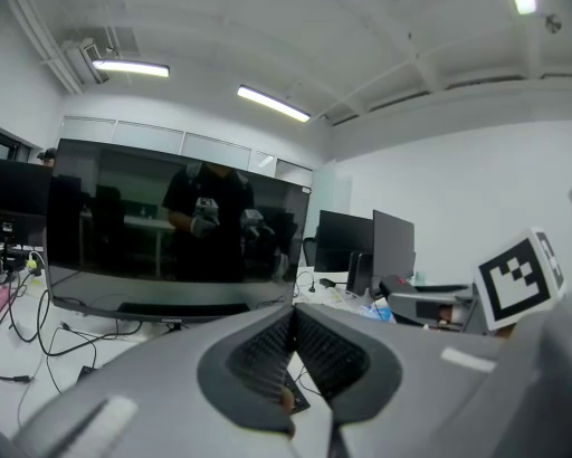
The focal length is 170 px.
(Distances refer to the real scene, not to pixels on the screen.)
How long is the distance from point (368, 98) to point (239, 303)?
3.68m

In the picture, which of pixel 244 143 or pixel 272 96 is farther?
pixel 244 143

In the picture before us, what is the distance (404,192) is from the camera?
1998mm

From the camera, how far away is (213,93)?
2.32m

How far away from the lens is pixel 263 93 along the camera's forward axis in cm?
194.6

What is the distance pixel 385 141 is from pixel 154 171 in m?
3.05

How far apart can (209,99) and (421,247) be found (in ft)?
12.86

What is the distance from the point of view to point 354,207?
2.77 m

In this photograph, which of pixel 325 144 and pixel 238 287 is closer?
pixel 238 287

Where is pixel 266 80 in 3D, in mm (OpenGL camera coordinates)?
(-359, 2657, -2414)

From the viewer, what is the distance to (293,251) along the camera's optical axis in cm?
43.9

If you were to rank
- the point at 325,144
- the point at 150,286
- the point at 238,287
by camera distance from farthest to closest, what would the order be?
1. the point at 325,144
2. the point at 238,287
3. the point at 150,286

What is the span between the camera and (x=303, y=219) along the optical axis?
443 mm

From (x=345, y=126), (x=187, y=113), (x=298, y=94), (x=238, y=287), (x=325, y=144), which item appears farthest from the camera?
(x=325, y=144)

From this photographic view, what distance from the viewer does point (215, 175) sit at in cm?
32.4

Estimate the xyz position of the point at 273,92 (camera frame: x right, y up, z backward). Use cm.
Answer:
(-25.2, 261.0, -266.3)

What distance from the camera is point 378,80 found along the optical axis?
194.8 centimetres

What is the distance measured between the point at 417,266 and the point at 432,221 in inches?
23.04

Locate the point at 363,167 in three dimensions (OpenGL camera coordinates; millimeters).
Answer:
(1351, 1078, -2668)

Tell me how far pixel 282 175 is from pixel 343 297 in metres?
2.82

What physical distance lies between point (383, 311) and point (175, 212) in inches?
30.77

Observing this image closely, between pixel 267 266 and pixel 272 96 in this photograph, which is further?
pixel 272 96

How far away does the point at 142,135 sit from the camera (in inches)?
77.06
